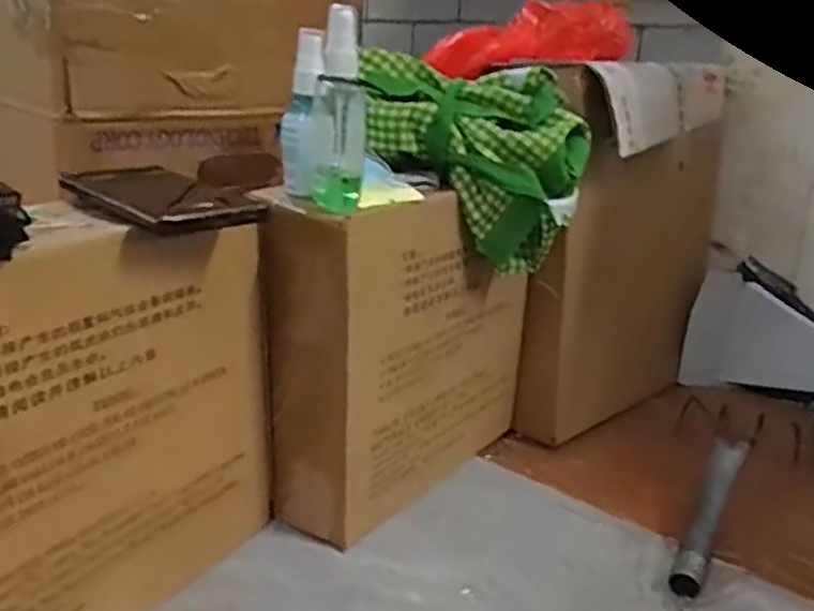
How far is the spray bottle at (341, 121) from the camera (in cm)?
54.3
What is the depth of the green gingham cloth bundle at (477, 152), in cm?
66.1
